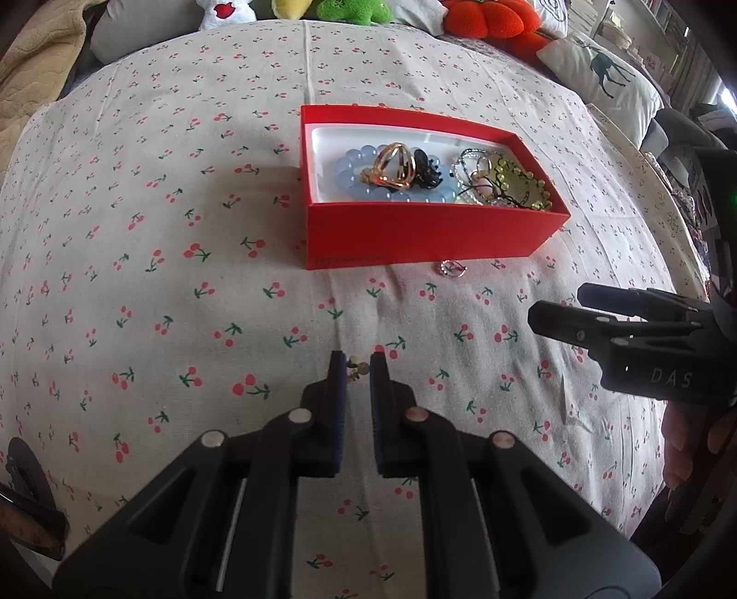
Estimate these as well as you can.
the spot at column 441, row 234 depth (from camera) - 0.154 metres
straight-line distance the spot at column 441, row 234 to the spot at column 492, row 290 - 0.059 metres
camera range to the spot at column 163, row 249 - 0.148 metres
